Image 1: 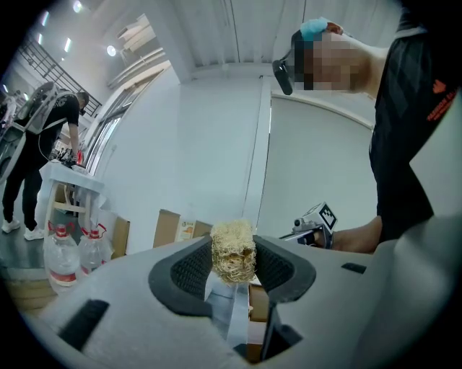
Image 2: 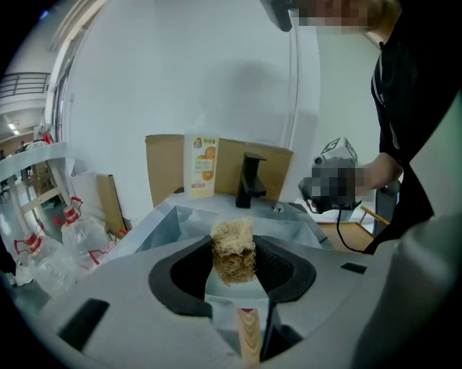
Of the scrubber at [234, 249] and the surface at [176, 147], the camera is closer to the scrubber at [234, 249].
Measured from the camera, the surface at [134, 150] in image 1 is 1.018 m away.
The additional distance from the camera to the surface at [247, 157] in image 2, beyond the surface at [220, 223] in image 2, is 0.153 m.
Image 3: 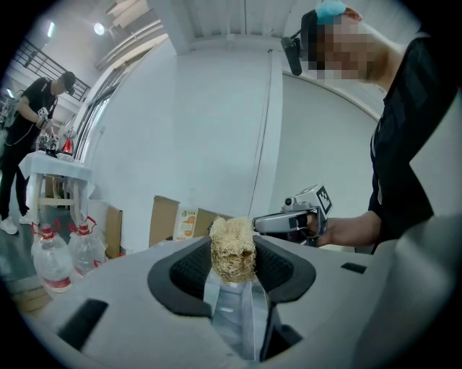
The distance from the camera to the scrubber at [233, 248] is 0.093 m.
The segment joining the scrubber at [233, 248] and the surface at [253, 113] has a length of 0.786 m.
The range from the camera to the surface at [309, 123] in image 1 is 1.000 m.
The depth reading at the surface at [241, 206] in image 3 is 0.593 m.
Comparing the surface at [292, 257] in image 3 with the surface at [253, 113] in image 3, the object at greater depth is the surface at [253, 113] in image 3.
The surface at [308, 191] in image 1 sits 0.835 m from the camera.
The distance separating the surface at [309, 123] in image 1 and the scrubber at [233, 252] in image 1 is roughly 1.486 m.
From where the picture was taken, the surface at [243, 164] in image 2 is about 0.310 m away.
